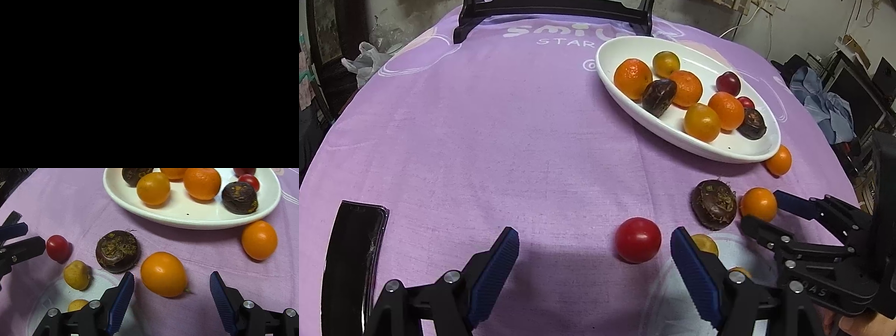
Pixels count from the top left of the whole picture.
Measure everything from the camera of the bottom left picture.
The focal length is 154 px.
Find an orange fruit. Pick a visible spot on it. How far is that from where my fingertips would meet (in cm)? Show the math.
Where the fingertips would meet: pixel (173, 277), depth ~ 12.9 cm
Orange fruit: pixel (163, 274), depth ~ 10.8 cm
Ahead = object depth - fingertip depth = 10.8 - 12.9 = -2.1 cm
Right of the fingertips ~ -0.8 cm
Down from the fingertips ~ -0.8 cm
Straight-line distance = sqrt(ahead**2 + right**2 + down**2) = sqrt((-2.1)**2 + (-0.8)**2 + (-0.8)**2) = 2.4 cm
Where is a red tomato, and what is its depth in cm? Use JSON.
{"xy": [57, 247], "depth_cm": 13.1}
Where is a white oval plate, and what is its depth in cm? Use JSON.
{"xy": [196, 224], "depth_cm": 12.4}
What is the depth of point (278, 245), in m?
0.147
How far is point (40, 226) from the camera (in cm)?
17.6
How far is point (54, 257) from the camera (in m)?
0.130
